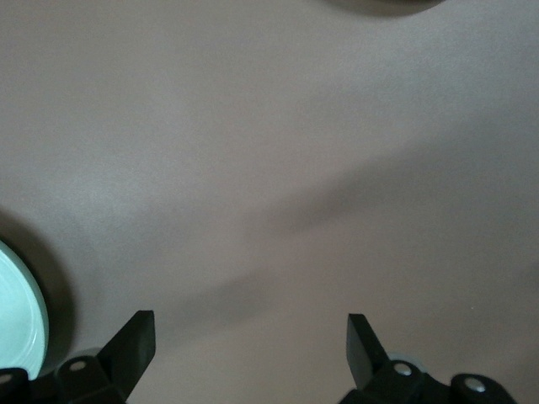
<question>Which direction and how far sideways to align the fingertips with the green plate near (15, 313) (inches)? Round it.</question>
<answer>left by 8 inches</answer>
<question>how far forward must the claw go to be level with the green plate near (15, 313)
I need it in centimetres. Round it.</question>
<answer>12 centimetres</answer>
